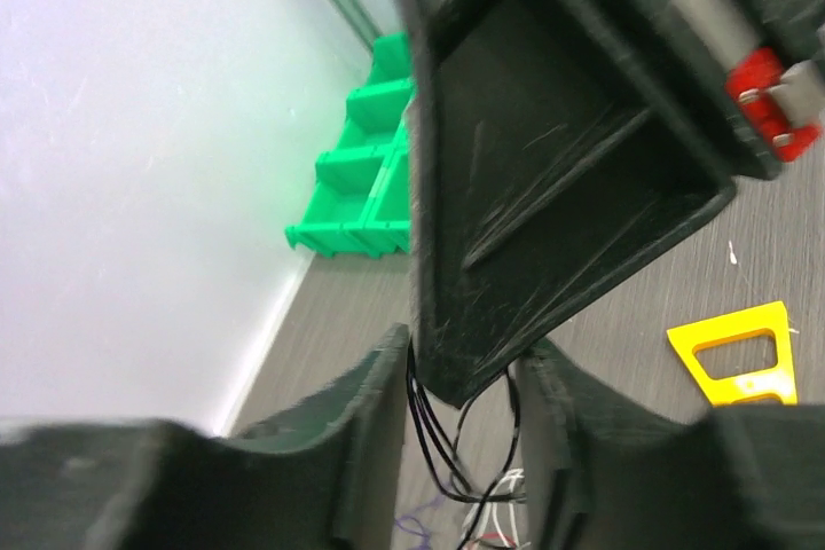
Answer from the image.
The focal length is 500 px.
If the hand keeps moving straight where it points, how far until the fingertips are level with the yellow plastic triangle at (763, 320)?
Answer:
15.4 cm.
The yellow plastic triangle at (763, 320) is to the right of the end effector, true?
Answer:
Yes.
